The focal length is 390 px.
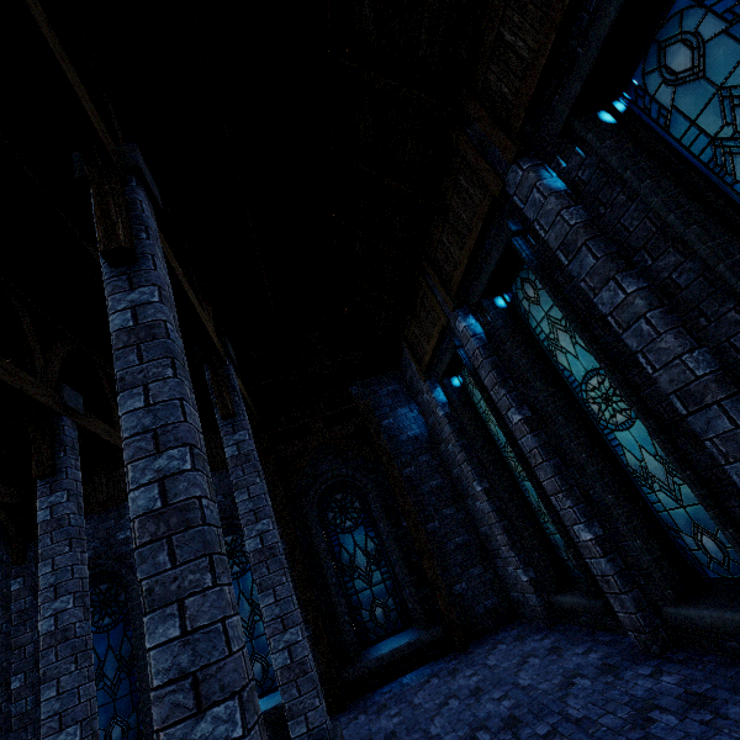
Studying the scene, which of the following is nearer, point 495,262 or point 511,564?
point 495,262

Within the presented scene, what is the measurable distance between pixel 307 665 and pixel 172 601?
416cm

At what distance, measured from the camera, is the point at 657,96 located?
12.0 feet

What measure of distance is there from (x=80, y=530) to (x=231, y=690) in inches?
230

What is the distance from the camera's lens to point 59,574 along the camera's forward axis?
590 cm

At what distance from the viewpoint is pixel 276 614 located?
19.1 ft

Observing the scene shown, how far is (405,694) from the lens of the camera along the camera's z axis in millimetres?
7391

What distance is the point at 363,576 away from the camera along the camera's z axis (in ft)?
32.1

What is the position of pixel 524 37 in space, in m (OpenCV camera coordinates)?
(1.61, -3.46, 4.23)

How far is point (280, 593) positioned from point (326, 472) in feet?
15.2

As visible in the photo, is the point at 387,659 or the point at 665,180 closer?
the point at 665,180

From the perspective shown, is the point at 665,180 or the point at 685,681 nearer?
the point at 665,180

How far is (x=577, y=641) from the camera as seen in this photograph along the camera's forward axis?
6.51 metres

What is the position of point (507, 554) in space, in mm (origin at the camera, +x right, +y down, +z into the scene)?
(2976, 4024, 8538)

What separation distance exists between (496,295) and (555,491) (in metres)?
3.28

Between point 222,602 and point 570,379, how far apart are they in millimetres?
5270

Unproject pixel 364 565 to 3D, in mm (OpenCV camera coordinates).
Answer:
(-152, 4976, 9896)

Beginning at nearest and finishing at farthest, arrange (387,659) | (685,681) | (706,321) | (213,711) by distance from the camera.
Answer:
(213,711)
(706,321)
(685,681)
(387,659)

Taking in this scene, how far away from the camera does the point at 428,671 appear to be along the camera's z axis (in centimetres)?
816

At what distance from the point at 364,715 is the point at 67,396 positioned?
8132 mm

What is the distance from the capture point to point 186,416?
10.2 feet

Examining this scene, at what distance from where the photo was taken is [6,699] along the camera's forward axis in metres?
7.94

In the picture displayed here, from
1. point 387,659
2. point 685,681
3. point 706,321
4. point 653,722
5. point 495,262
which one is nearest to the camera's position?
point 706,321
